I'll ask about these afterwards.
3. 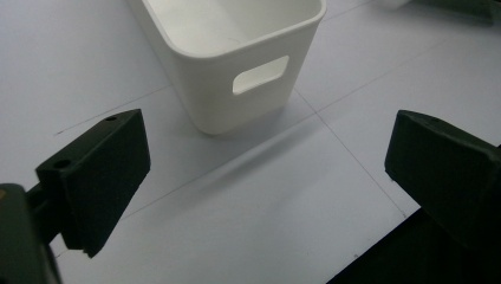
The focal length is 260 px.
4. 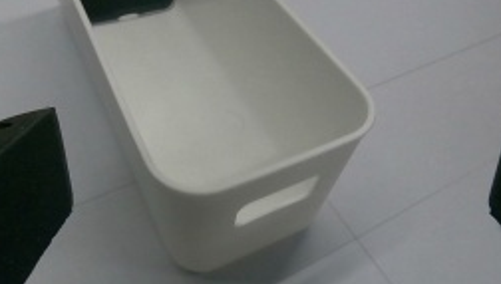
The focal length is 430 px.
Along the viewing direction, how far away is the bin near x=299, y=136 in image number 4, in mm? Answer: 247 mm
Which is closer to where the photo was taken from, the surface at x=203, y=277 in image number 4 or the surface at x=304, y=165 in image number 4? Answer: The surface at x=304, y=165 in image number 4
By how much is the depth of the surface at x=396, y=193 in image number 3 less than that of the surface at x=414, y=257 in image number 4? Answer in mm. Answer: 46 mm
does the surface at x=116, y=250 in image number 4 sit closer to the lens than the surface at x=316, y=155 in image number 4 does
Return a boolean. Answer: False
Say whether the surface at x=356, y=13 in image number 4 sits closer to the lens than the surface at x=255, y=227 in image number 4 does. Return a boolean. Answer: False
